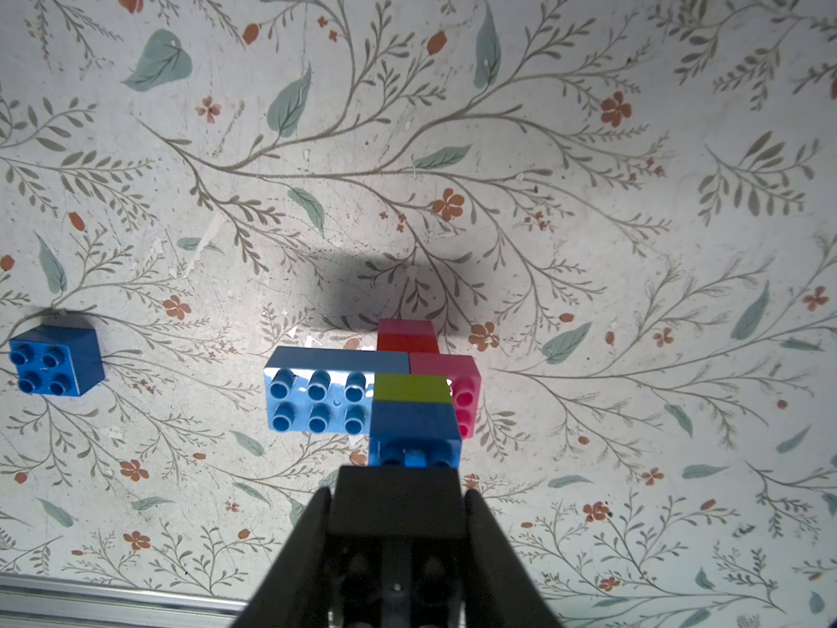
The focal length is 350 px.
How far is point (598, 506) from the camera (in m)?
0.26
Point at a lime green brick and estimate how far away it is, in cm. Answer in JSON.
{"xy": [418, 389], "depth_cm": 14.4}
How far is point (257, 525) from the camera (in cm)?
25.9
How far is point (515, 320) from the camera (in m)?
0.21
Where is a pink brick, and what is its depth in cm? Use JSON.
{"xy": [390, 325], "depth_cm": 19.9}
